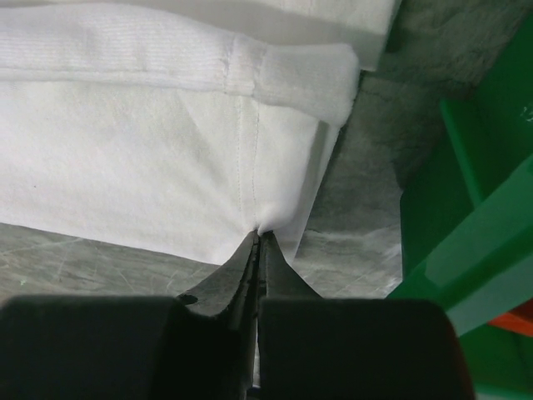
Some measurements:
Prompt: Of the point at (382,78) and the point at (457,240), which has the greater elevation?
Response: It's the point at (457,240).

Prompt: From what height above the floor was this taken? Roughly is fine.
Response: It's 9cm up.

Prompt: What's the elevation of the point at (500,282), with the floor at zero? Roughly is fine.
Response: Its height is 6cm.

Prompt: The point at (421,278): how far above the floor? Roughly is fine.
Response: Its height is 5cm.

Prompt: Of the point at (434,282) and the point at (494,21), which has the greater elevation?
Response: The point at (434,282) is higher.

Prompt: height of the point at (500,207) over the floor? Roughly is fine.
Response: It's 5cm up.

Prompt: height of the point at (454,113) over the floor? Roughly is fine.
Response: It's 2cm up.

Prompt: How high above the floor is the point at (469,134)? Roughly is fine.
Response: It's 3cm up.

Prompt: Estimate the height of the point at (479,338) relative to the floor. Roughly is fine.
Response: Its height is 5cm.

